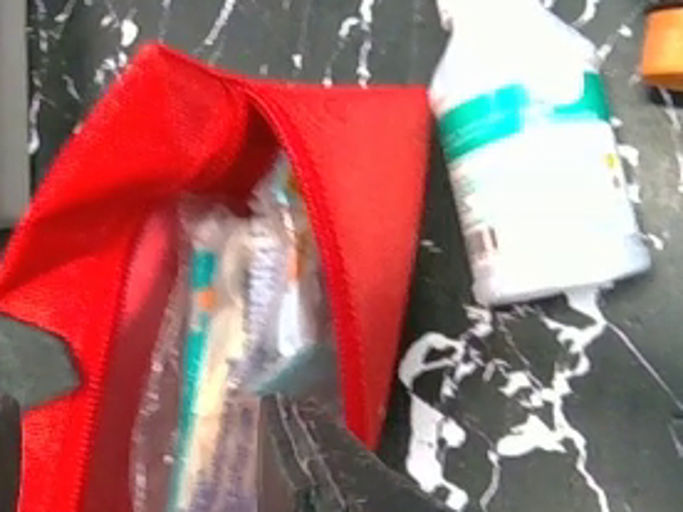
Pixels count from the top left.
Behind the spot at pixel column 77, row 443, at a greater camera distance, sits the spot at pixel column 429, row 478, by 104 mm.
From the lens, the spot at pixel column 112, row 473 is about 217 mm away.
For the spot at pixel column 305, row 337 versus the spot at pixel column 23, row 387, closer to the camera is the spot at pixel column 23, row 387.
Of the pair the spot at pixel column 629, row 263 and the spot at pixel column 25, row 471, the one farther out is the spot at pixel column 629, row 263.
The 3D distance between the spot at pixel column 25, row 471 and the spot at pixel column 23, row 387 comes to 20 mm.
